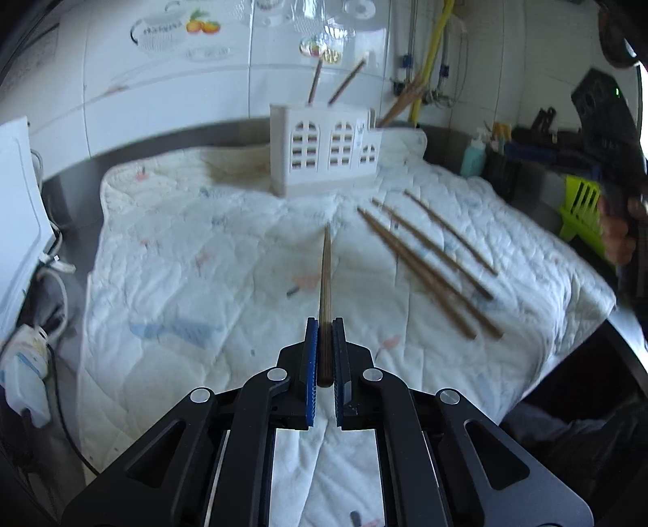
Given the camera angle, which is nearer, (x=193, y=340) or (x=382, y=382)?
(x=382, y=382)

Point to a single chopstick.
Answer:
[325,279]

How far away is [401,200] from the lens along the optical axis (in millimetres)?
397

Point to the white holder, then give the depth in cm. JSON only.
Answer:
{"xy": [326, 154], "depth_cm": 35.5}

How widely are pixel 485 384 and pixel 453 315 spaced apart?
0.072 meters

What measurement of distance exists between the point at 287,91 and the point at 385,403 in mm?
529

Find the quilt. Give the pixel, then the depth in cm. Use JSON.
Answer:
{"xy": [182, 251], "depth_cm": 24.8}

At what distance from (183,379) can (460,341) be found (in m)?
0.217

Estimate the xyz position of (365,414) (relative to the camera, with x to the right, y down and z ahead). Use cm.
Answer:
(1.2, 4.6, 6.5)

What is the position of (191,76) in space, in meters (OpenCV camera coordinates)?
(-0.240, -0.329, 0.301)

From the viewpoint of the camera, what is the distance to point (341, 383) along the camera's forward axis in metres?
0.077

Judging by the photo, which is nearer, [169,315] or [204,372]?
[204,372]

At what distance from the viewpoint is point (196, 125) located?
364 mm

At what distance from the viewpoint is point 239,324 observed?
182 millimetres

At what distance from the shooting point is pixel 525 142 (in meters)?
0.136

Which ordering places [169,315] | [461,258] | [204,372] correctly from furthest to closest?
[461,258]
[169,315]
[204,372]

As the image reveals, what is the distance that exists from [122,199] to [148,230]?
136mm

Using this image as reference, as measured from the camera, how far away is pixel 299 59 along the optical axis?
0.376 metres

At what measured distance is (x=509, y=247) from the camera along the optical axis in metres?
0.310

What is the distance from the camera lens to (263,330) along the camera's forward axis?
0.593 feet
